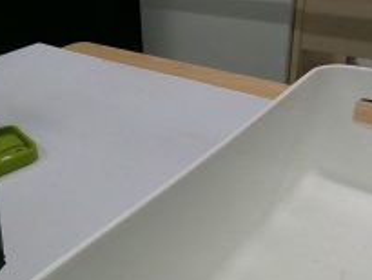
From the lens, the tray at 244,240 is about 26.1 centimetres away.
The z-distance from the camera to point 289,175 is 30.1 centimetres.
Point 135,95 appears at a camera distance of 50.2 centimetres.
Looking at point 313,197 and point 173,53, the camera sits closer to point 313,197.
